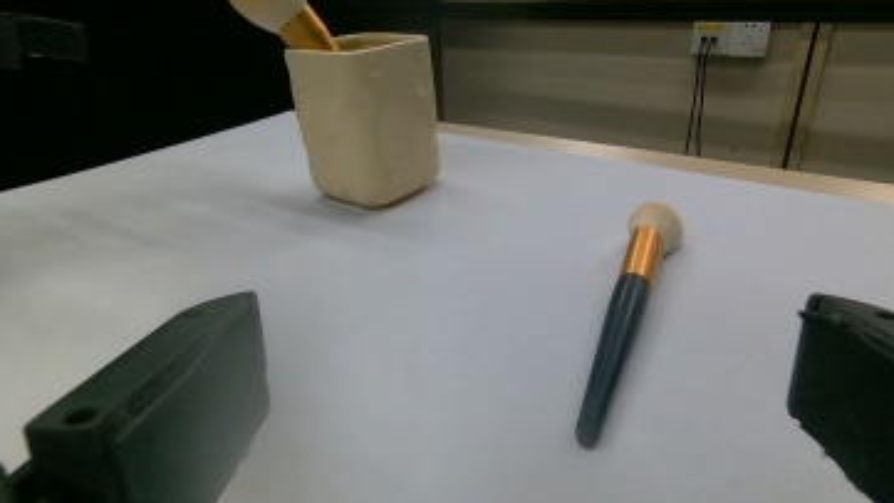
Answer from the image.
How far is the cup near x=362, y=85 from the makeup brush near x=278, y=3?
7.6 centimeters or so.
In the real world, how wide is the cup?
It measures about 9.5 centimeters.
